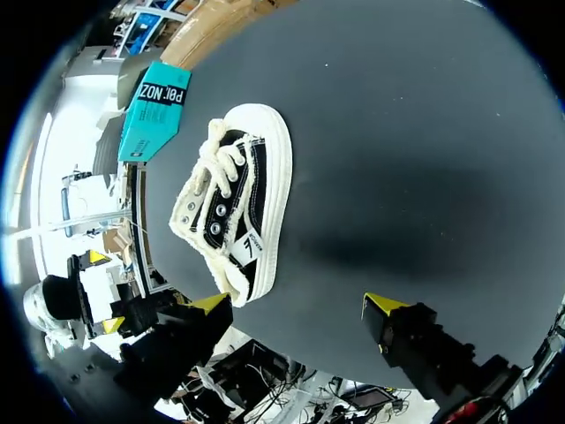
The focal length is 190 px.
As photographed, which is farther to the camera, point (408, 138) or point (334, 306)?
point (334, 306)

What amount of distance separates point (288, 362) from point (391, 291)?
988 millimetres

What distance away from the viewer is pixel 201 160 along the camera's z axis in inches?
6.59

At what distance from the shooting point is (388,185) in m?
0.16

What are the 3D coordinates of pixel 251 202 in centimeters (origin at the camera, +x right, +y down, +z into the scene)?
(-4.5, -2.3, 19.2)

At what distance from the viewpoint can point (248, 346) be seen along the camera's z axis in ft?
4.04

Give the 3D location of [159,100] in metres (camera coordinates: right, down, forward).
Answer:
(-0.347, -0.321, 0.299)

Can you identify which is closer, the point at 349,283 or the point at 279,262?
the point at 349,283

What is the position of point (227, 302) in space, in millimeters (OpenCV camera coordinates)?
(-42, 49, 104)

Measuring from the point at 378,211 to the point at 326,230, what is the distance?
0.06 meters

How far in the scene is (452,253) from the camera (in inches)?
5.11

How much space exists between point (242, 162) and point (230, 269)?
0.388ft

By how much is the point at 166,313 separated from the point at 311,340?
0.716 ft

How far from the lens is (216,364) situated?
987 millimetres

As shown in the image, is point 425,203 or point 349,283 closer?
point 425,203

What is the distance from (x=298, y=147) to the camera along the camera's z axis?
0.20 m

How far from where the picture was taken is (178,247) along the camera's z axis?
0.41m

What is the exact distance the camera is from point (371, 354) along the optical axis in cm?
18.1

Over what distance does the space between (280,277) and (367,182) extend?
16.1cm

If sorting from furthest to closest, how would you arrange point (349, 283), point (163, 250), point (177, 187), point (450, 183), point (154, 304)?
point (154, 304)
point (163, 250)
point (177, 187)
point (349, 283)
point (450, 183)

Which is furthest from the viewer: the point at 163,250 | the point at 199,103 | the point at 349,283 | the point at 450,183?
the point at 163,250

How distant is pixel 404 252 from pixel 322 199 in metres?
0.10

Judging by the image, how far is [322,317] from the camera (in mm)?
213
